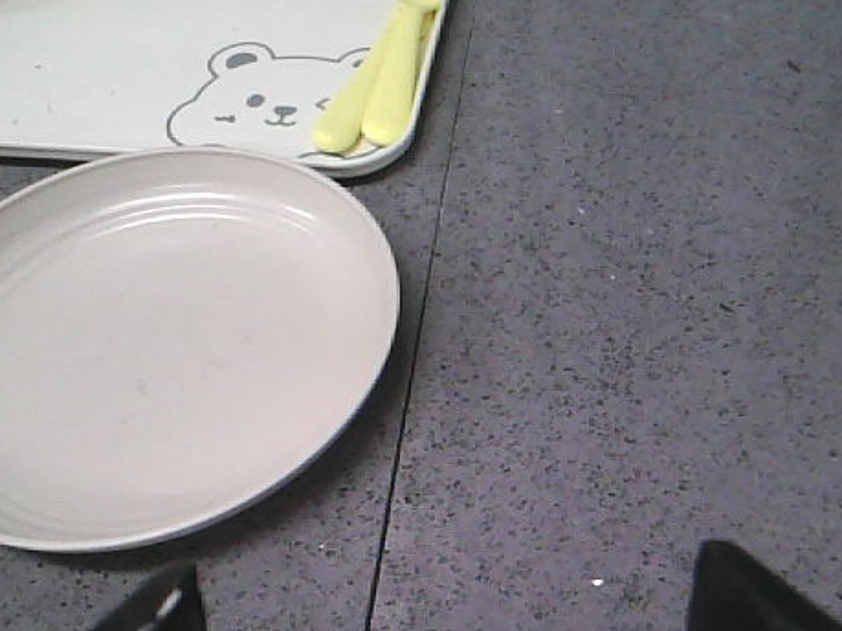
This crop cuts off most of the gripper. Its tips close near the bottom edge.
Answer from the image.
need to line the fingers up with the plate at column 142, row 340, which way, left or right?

left

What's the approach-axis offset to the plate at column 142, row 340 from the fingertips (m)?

0.253

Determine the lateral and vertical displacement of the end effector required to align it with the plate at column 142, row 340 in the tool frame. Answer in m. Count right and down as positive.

[-0.127, 0.047]

